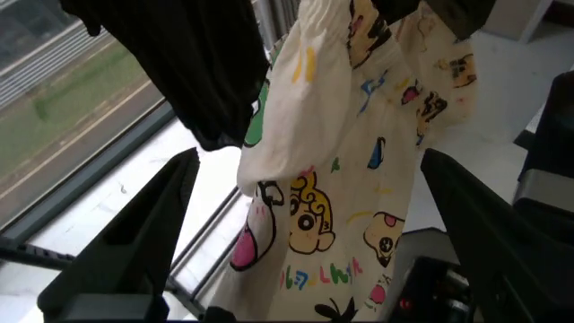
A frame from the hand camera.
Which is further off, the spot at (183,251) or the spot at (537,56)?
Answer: The spot at (537,56).
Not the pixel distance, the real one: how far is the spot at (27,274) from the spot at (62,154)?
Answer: 0.52 m.
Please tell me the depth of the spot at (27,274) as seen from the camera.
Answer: 1.22 m.
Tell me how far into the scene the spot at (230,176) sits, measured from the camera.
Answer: 1.30 m.
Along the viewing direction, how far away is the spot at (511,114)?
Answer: 1.25 m.
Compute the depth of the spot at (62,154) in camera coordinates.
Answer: 1.26 m.
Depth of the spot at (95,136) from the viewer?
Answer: 1.33 m.
